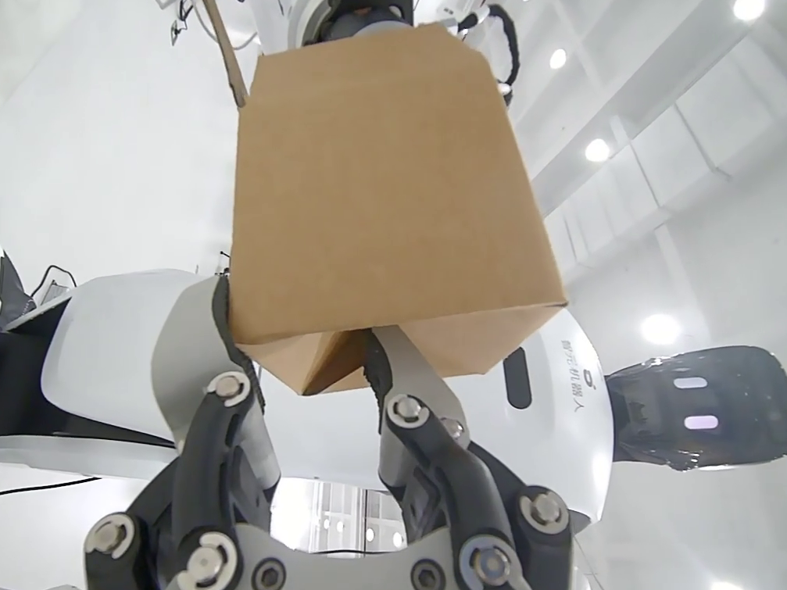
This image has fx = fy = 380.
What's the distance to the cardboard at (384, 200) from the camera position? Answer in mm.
103mm

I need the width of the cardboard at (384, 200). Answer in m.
0.082m

